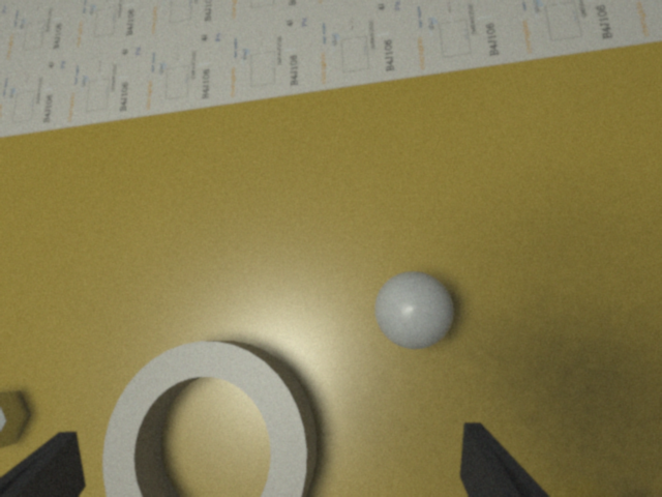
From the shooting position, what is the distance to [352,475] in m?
0.211

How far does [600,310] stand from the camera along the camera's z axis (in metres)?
0.207

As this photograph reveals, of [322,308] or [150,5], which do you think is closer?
[322,308]

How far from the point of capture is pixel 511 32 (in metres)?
0.941

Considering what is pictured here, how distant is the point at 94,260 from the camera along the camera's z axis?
0.266 metres

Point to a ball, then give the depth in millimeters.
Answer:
(414,310), 184 millimeters

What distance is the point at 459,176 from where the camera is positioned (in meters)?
0.235

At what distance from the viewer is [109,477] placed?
0.209m

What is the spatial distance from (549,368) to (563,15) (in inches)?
41.03

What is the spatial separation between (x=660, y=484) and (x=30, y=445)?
350mm

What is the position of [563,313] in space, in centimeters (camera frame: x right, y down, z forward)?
(12.4, 3.4, 20.9)

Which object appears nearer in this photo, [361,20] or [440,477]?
[440,477]

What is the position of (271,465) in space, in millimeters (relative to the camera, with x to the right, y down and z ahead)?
(-30, 108, 196)

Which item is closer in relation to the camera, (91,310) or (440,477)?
(440,477)

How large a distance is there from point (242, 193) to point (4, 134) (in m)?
1.303

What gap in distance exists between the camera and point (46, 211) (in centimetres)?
28.2

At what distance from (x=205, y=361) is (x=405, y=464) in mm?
120

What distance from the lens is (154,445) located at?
227 mm
